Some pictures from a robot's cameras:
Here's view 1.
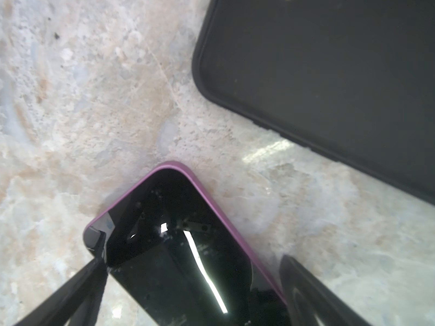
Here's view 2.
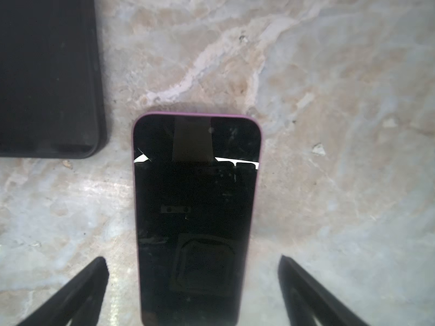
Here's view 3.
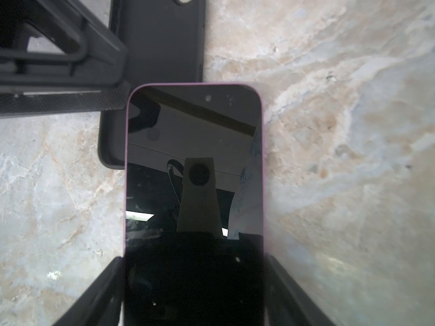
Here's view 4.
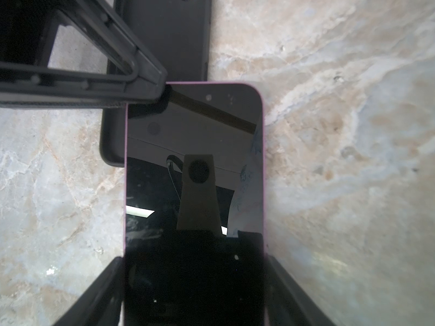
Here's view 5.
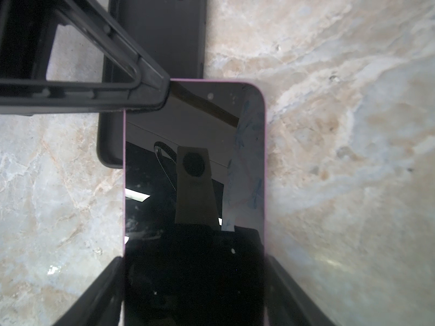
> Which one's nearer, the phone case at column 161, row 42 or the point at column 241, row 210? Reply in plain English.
Pretty sure it's the point at column 241, row 210.
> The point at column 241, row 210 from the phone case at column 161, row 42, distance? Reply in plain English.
That's roughly 0.114 m.
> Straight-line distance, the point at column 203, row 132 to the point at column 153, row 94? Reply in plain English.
It's about 0.030 m.
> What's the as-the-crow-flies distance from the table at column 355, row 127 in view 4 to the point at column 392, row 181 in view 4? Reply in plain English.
Roughly 0.028 m in a straight line.
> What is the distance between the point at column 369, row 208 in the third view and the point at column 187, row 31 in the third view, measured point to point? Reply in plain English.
~0.141 m
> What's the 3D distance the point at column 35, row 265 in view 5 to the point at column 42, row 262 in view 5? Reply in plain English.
Around 0.009 m.
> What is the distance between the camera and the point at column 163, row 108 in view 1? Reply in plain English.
Estimated at 0.082 m.
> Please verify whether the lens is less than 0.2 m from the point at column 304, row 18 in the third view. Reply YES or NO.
YES.
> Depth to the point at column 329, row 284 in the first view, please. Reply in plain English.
The depth is 0.104 m.
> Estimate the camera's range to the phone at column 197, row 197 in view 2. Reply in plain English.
About 0.108 m from the camera.
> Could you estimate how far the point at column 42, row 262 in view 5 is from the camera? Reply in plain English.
Its depth is about 0.130 m.
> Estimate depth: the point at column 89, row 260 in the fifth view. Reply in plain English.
The camera is 0.122 m from the point at column 89, row 260 in the fifth view.
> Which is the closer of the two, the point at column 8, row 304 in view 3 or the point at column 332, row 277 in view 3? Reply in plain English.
the point at column 332, row 277 in view 3
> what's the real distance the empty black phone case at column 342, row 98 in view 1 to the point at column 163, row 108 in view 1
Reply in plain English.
Close to 0.073 m.
